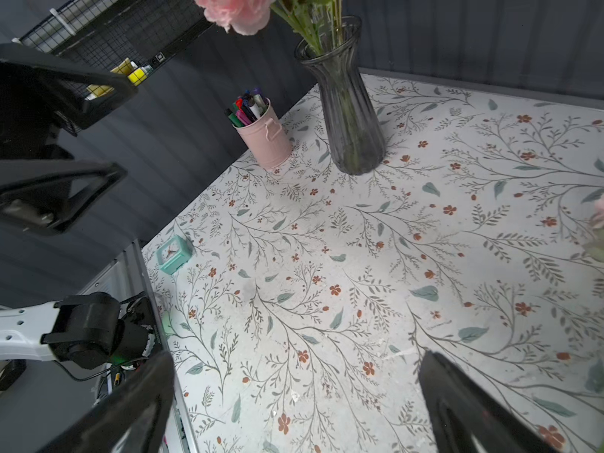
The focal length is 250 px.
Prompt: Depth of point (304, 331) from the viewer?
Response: 36.7 cm.

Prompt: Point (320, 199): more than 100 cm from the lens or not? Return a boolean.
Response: False

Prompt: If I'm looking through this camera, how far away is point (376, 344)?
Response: 32.1 cm.

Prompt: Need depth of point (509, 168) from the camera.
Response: 37.0 cm.

